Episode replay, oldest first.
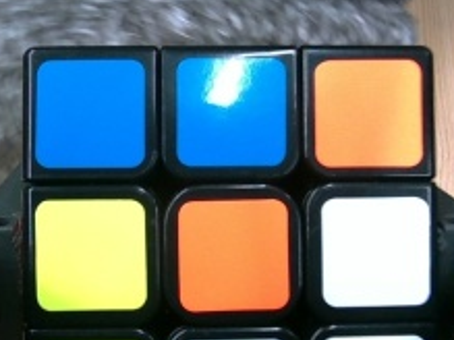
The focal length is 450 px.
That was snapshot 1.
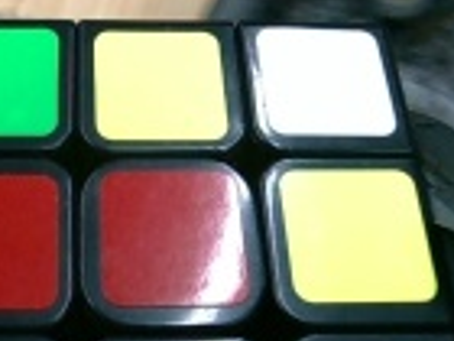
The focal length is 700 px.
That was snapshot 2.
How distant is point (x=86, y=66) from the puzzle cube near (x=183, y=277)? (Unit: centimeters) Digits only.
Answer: 3.1
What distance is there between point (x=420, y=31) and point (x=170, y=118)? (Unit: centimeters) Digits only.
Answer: 7.6
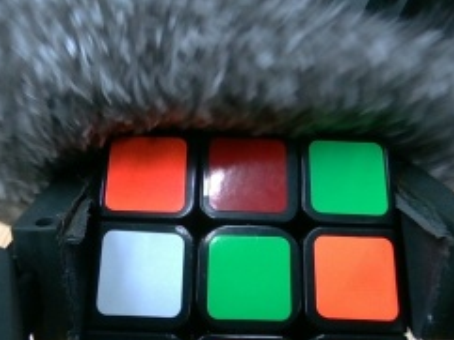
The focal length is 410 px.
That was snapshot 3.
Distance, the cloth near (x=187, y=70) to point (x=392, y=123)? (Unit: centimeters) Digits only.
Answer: 4.4
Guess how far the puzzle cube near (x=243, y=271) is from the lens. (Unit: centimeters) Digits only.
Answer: 7.8
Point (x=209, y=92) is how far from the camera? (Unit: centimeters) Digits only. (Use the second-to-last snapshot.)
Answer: 9.1
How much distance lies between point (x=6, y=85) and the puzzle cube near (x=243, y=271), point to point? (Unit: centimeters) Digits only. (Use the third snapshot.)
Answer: 5.9
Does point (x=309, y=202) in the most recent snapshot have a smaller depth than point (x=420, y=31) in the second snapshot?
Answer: Yes
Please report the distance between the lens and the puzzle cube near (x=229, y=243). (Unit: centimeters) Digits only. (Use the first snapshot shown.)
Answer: 7.0
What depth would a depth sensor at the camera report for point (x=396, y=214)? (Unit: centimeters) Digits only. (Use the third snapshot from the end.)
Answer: 7.3
